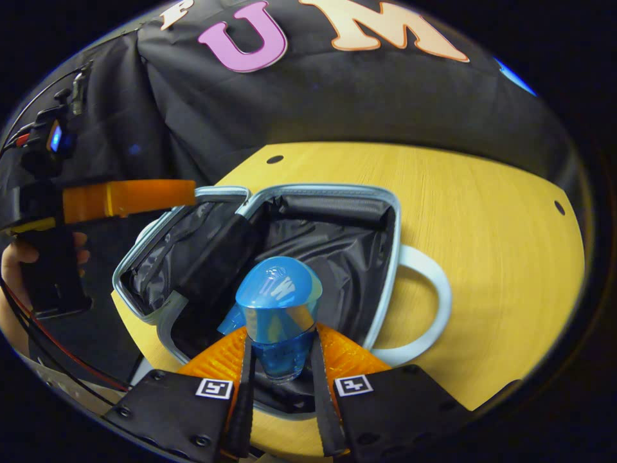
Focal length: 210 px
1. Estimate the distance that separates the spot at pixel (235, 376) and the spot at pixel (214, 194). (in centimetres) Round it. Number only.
42
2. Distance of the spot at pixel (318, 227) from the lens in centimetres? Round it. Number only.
35
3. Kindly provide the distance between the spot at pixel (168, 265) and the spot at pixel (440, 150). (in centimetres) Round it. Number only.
74
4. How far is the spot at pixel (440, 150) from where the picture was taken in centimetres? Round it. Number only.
46
